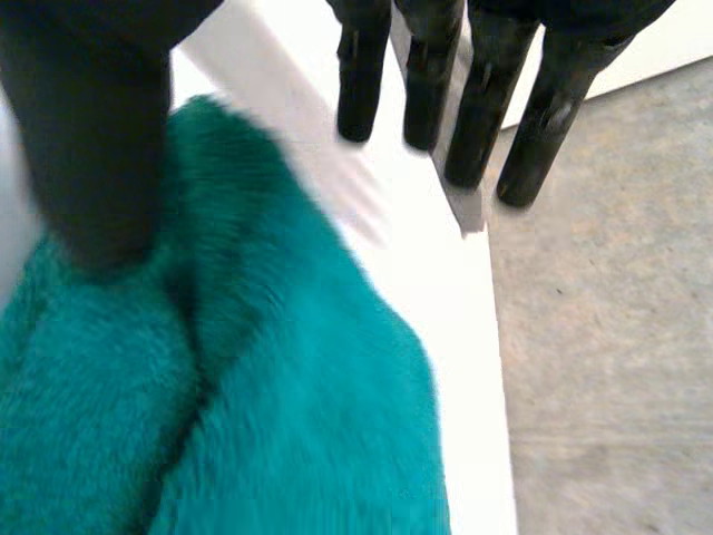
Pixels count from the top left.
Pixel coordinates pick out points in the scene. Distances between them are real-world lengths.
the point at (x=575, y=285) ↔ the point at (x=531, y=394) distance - 177 mm.
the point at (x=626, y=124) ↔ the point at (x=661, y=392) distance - 448 mm.
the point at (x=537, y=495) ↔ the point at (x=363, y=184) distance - 480 mm.
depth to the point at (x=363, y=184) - 370 mm.
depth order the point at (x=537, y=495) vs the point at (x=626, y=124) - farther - The point at (x=626, y=124).
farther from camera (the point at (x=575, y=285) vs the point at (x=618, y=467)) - The point at (x=575, y=285).
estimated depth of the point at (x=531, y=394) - 628 mm.
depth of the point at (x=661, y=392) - 547 mm.
